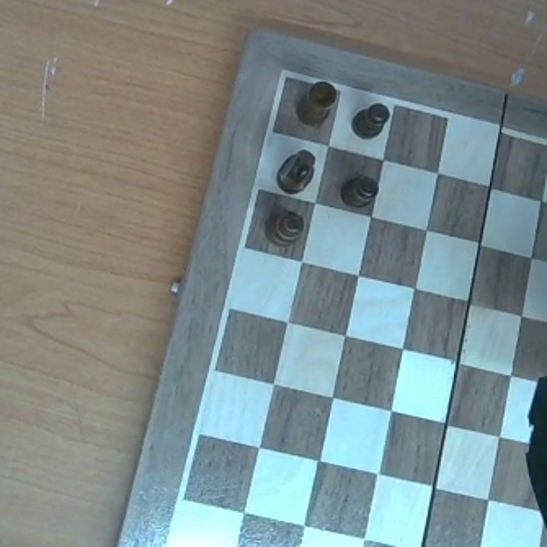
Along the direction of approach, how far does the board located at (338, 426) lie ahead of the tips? 6.4 inches
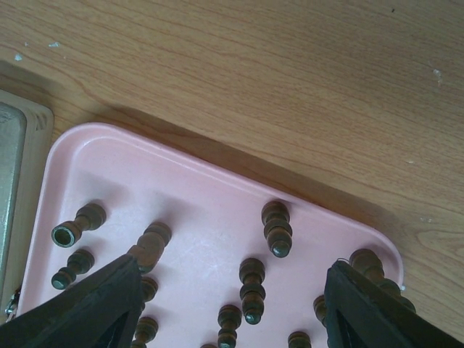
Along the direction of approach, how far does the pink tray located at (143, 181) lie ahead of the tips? 3.2 inches
